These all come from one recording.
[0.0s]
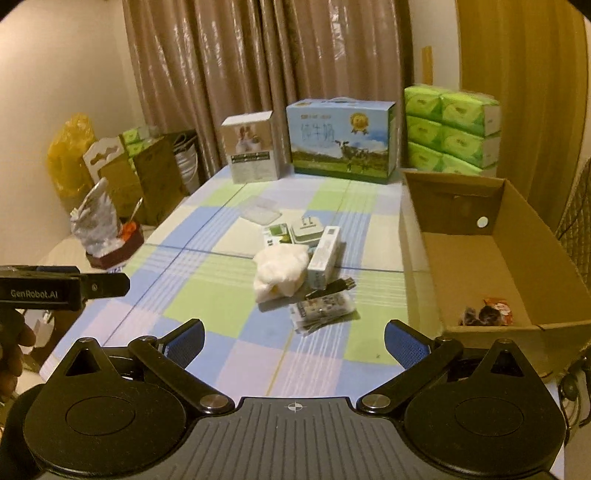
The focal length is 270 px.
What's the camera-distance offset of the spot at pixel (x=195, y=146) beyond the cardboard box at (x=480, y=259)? around 118.1 centimetres
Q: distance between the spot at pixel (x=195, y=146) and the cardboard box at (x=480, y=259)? around 167.5 centimetres
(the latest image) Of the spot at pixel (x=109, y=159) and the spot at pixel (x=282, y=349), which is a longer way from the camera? the spot at pixel (x=109, y=159)
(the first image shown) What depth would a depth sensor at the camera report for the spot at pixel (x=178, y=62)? around 132.5 centimetres
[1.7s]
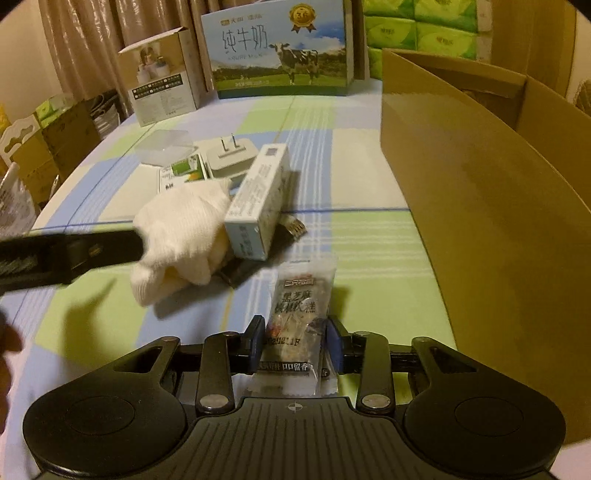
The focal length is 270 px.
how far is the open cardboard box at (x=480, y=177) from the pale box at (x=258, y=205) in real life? around 14.1 centimetres
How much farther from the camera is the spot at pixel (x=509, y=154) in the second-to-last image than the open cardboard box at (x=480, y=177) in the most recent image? 47.9 centimetres
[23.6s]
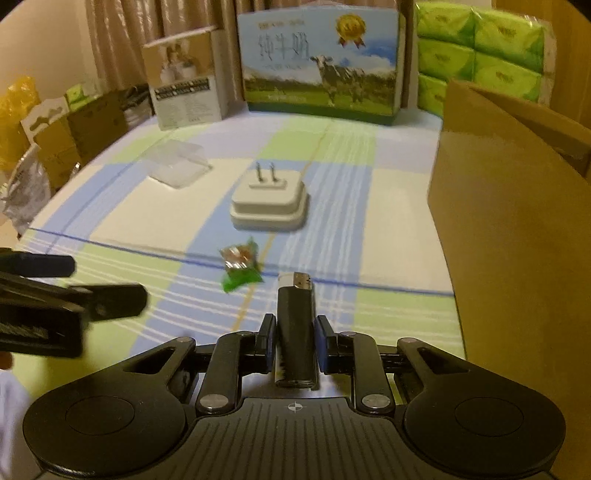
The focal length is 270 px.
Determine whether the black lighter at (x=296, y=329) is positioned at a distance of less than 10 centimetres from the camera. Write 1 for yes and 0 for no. 0
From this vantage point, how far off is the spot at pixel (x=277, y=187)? around 22.6 centimetres
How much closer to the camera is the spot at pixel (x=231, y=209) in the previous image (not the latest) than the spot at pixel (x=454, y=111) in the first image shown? 30.8 centimetres
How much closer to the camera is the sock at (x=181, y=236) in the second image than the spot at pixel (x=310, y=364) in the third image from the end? 14.8 centimetres
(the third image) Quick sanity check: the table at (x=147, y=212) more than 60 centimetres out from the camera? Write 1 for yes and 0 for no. 0
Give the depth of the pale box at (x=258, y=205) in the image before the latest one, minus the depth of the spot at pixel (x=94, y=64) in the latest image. -87.0 centimetres
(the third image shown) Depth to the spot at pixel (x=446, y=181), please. around 19.2 centimetres
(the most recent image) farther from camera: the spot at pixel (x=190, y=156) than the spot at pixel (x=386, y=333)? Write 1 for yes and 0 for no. 1
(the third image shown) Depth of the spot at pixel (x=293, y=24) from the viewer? around 31.9 centimetres
